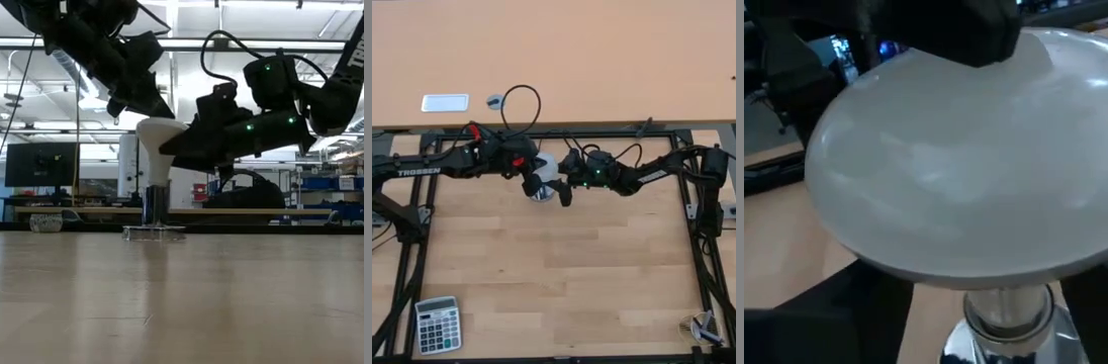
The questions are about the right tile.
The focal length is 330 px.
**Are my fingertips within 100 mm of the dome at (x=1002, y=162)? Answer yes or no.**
Yes

